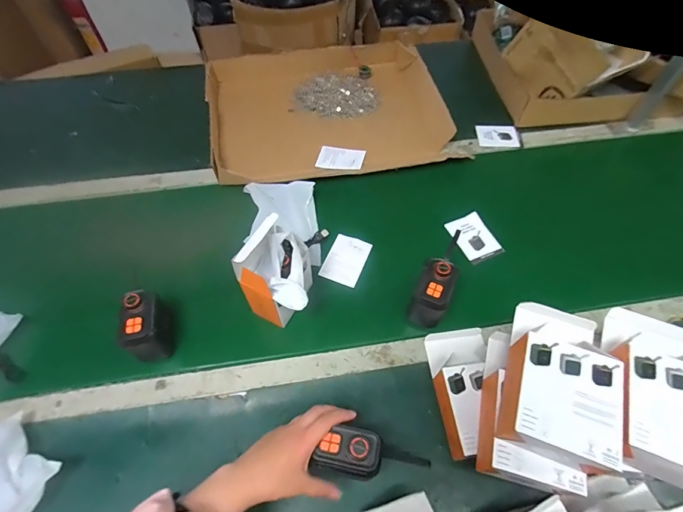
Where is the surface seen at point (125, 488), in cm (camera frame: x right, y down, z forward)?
(-28.3, 30.5, 49.4)

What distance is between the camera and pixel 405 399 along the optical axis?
0.557m

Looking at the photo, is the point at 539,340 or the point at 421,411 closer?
the point at 539,340

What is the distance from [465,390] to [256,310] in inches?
12.76

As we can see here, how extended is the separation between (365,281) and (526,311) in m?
0.273

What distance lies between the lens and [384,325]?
0.669m

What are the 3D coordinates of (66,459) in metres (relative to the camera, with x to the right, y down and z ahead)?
(-0.368, 0.272, 0.503)

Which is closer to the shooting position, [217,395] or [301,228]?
[217,395]

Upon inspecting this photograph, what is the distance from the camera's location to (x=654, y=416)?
375 mm

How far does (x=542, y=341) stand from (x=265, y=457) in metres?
0.330

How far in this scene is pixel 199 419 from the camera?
0.539m

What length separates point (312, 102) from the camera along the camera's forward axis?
88.6 cm

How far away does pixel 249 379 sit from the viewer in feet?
1.874

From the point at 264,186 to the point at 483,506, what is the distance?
24.31 inches

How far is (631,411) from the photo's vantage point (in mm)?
378

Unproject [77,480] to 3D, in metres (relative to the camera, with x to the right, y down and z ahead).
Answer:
(-0.346, 0.295, 0.494)

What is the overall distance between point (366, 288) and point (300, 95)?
50.3 centimetres

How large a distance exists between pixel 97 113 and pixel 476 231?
34.52 inches

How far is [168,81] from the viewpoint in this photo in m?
0.916

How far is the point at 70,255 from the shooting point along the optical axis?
0.938 meters

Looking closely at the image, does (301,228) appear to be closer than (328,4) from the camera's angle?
Yes

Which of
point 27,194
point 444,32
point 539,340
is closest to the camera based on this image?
point 539,340

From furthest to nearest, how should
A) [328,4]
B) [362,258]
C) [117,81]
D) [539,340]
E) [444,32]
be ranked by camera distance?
1. [444,32]
2. [328,4]
3. [117,81]
4. [362,258]
5. [539,340]
